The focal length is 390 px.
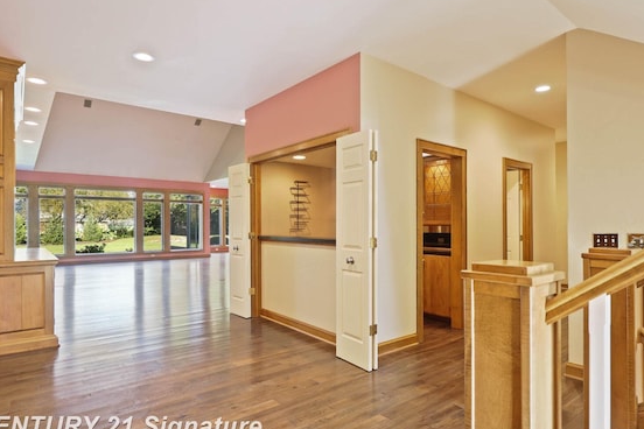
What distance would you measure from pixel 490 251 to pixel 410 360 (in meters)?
2.11

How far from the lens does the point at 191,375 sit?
3.13m

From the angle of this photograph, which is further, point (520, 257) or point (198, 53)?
point (520, 257)

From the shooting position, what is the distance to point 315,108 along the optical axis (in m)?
4.10

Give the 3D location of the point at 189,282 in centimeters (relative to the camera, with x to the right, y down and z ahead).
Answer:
(-267, 138, 790)

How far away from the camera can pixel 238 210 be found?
5185 millimetres

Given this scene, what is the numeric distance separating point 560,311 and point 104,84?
4.92 metres

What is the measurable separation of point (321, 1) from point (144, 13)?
52.1 inches

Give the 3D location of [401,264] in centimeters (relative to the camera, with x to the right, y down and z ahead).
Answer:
(79, 49, 390)

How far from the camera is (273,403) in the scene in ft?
8.73

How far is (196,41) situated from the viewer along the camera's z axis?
11.1 feet

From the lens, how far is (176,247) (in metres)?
14.0

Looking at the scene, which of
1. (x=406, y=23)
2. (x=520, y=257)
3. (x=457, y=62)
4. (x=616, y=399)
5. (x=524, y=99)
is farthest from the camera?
(x=520, y=257)

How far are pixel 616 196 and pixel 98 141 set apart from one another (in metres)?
11.5

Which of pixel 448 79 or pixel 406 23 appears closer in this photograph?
pixel 406 23

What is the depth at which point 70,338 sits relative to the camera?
4130 mm

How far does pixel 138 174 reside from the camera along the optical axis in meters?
12.6

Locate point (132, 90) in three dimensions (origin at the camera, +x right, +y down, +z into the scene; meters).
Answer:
(-2.26, -1.48, 4.68)

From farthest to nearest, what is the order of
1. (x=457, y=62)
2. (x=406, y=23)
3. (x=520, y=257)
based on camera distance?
(x=520, y=257)
(x=457, y=62)
(x=406, y=23)

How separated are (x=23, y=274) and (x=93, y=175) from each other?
9.60m

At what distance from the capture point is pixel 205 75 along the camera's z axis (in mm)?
4147

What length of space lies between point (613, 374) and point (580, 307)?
3.38ft
